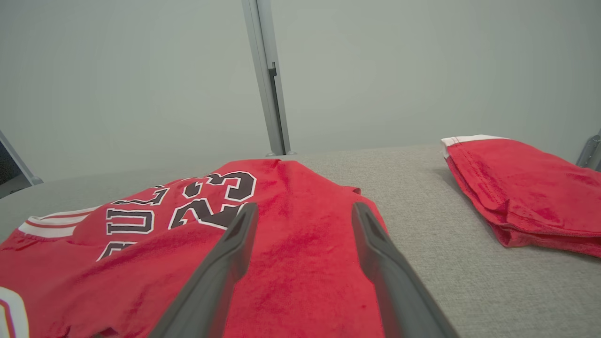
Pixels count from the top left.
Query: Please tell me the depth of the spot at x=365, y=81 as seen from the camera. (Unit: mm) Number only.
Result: 617
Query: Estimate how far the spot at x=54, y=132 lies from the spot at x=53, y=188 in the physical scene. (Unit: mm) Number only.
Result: 519
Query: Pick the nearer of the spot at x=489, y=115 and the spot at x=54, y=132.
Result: spot at x=489, y=115
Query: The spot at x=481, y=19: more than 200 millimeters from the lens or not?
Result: Yes.
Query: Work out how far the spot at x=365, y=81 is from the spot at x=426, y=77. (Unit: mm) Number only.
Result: 158
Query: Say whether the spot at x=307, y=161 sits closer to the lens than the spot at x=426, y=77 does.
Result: Yes.
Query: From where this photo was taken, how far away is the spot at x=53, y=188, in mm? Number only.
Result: 419
